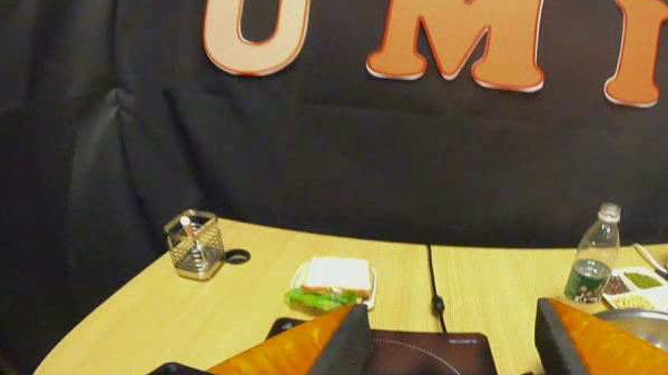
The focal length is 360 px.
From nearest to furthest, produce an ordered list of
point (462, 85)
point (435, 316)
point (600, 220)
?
point (600, 220), point (435, 316), point (462, 85)

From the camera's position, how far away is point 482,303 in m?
0.517

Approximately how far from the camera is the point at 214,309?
51.5cm

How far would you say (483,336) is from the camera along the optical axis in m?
0.395

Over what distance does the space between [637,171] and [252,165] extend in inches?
34.38

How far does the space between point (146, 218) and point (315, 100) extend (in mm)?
593

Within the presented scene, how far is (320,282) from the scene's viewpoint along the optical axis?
0.542 metres

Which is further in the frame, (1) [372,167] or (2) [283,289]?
(1) [372,167]

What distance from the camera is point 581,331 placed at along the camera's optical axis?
0.321 ft

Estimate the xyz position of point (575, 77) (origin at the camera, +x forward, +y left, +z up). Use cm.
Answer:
(54.2, -45.8, 24.2)

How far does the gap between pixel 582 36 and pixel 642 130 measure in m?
0.271

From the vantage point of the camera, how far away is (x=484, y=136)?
64.1 cm

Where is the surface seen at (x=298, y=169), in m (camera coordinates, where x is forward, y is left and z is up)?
(0.787, 0.079, 0.043)

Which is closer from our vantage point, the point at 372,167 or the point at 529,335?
the point at 529,335

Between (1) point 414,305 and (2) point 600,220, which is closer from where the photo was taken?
(2) point 600,220

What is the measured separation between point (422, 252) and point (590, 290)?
0.347 m

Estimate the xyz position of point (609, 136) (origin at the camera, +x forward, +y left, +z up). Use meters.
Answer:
(0.556, -0.552, 0.109)

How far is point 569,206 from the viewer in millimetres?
641

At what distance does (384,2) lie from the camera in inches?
23.67

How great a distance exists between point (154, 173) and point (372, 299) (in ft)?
2.179

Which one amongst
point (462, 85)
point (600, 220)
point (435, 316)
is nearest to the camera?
point (600, 220)

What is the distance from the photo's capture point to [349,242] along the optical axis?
2.447 ft

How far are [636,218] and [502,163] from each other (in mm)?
376
